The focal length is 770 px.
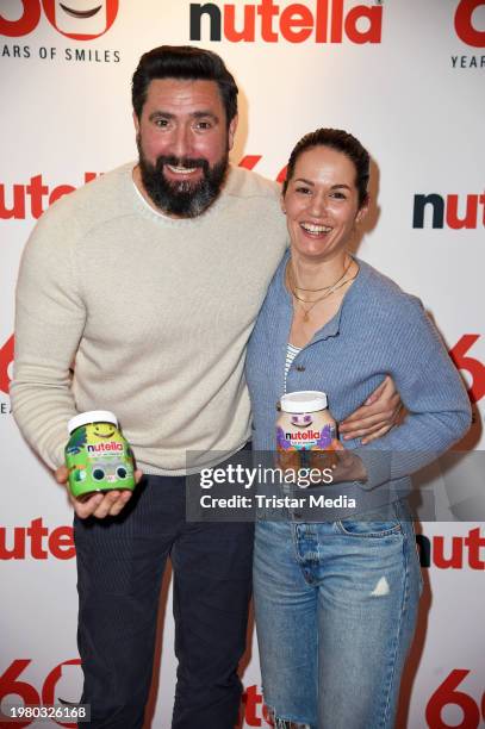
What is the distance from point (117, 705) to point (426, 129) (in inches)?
59.8

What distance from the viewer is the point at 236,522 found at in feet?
5.37

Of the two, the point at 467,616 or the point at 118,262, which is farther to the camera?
the point at 467,616

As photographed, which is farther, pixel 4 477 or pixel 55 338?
pixel 4 477

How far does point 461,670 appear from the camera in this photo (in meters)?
2.21

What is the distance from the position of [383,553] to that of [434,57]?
3.98ft

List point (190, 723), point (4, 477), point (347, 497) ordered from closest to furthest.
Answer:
point (347, 497) < point (190, 723) < point (4, 477)

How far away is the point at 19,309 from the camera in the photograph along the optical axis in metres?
1.51

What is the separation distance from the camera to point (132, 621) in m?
1.62

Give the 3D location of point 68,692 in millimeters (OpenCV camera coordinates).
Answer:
(-504, 952, 2234)

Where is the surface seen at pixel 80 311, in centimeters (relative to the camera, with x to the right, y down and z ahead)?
(-31, -10, 149)

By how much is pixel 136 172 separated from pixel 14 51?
565 mm

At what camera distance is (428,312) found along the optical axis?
2016 millimetres

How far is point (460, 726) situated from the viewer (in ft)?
7.42

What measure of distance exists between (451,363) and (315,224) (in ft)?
1.20

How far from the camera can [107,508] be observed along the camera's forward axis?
4.27ft

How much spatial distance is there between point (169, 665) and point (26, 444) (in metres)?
0.78

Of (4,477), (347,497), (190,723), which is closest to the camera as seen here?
(347,497)

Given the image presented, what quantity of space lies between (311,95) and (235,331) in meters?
0.71

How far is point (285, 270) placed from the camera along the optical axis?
1.57 metres

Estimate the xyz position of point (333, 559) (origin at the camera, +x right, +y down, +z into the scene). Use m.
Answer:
(0.17, 0.36, 1.41)

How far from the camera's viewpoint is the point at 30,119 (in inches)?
73.9
